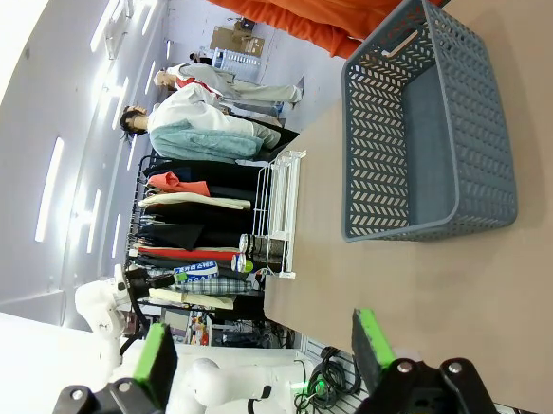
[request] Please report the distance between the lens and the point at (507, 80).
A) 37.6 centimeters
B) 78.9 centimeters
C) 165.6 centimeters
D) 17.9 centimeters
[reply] A)
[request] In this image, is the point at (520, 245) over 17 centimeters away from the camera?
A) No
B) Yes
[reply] B)
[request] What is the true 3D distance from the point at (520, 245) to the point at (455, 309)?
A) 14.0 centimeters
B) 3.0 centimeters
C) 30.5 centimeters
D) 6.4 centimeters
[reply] A)
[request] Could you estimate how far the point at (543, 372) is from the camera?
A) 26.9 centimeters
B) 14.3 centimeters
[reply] A)
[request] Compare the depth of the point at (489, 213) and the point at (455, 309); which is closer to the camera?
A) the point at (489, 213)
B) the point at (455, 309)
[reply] A)
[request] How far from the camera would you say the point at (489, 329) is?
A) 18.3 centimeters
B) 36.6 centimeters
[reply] B)
